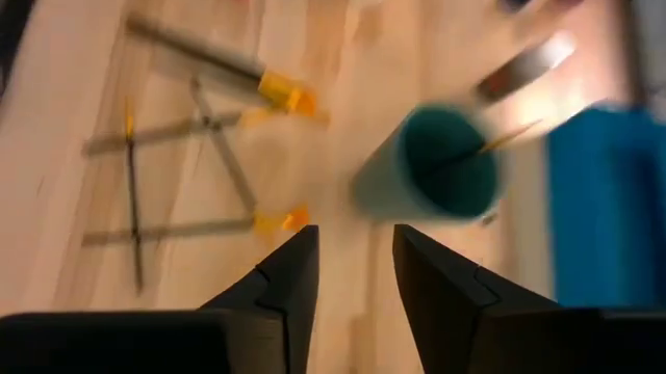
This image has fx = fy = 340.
(1) With the origin at the brushes at pixel x=231, y=160 and x increasing to the right in the image, is the cup at pixel x=447, y=166's x coordinate negative or positive?
A: positive
B: negative
Solution: A
(2) Which way should I push the cup at pixel x=447, y=166 to get it closer to the brushes at pixel x=231, y=160: right or left, from the camera's view?
A: left
B: right
Solution: A
